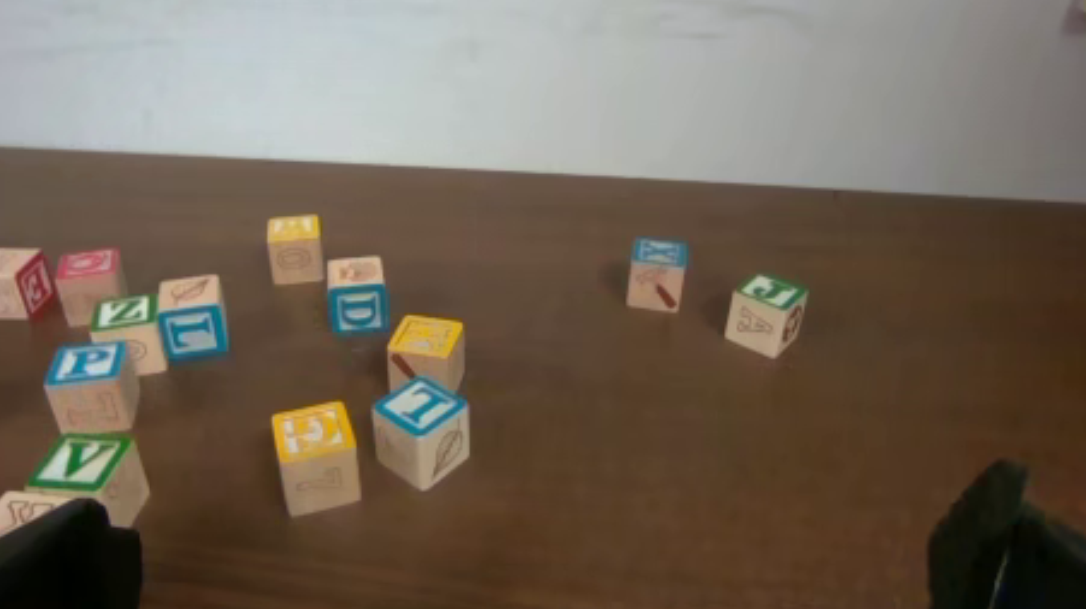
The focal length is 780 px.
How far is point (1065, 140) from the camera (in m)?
0.58
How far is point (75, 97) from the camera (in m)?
0.64
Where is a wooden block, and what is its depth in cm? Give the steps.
Position in the image: (422, 412)
Edge pixels: (385, 466), (456, 395)
Size in pixels = sqrt((456 - 385)^2 + (466 - 395)^2) = 100 px
Actual size ≈ 4.5 cm
Depth = focal length * actual size / size in pixels = 780 * 4.5 / 100 = 35.1 cm
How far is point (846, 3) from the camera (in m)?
0.55
